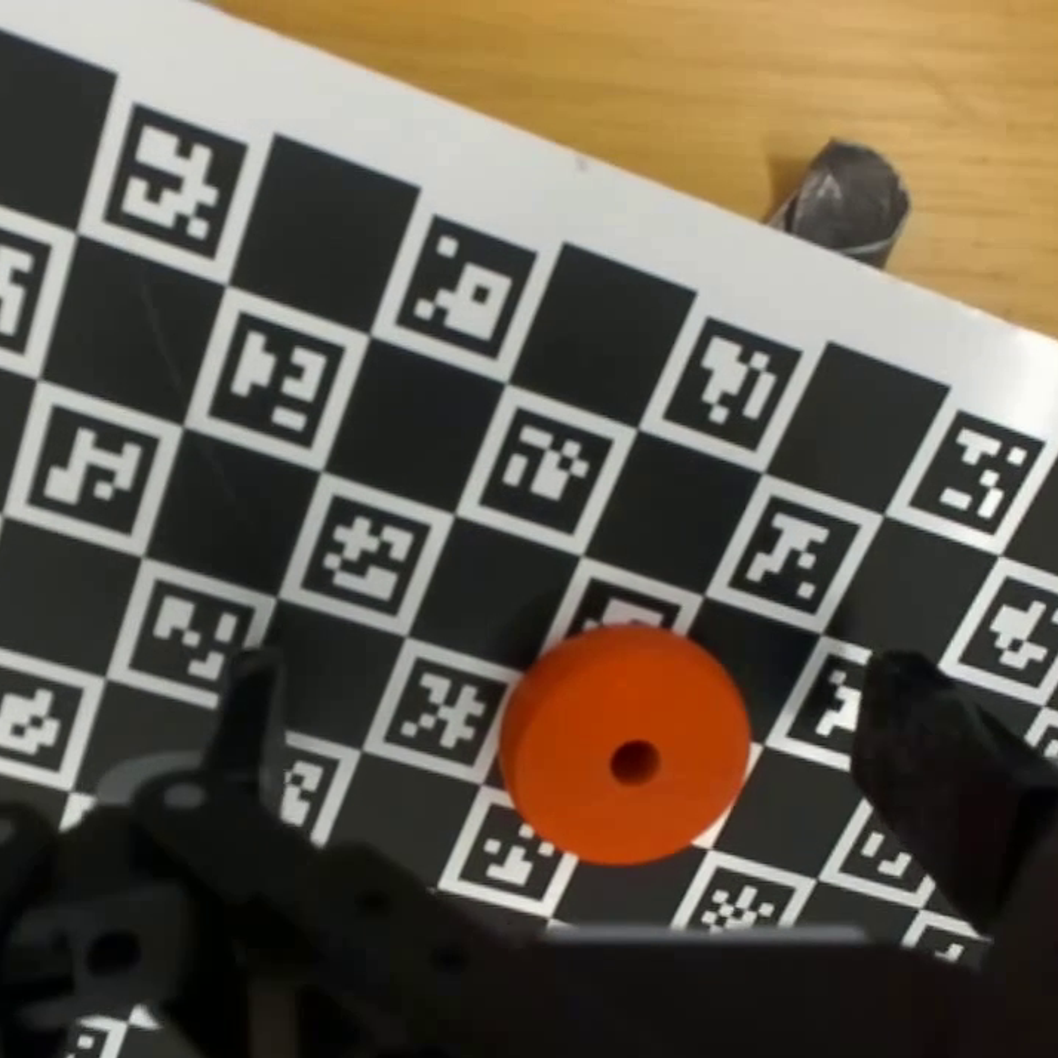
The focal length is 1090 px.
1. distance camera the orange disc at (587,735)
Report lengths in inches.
6.2 in
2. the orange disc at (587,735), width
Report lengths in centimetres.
3.7 cm
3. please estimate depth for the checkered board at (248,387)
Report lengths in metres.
0.148 m
